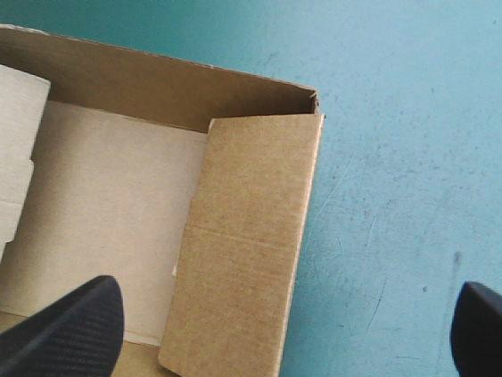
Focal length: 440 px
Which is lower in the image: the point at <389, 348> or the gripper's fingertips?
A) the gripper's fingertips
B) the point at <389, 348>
B

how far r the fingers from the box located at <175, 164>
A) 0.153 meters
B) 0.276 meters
B

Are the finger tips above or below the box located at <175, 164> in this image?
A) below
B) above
A

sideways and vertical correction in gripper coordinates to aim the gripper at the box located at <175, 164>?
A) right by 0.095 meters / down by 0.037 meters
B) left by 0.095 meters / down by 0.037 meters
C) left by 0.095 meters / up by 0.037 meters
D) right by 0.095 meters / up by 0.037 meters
B

